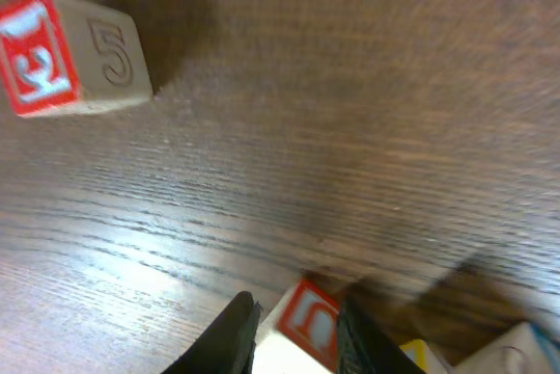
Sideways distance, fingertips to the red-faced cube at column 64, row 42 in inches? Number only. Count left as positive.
2.5
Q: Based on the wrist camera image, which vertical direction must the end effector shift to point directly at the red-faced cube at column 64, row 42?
up
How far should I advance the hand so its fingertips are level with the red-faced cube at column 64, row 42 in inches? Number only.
1.1
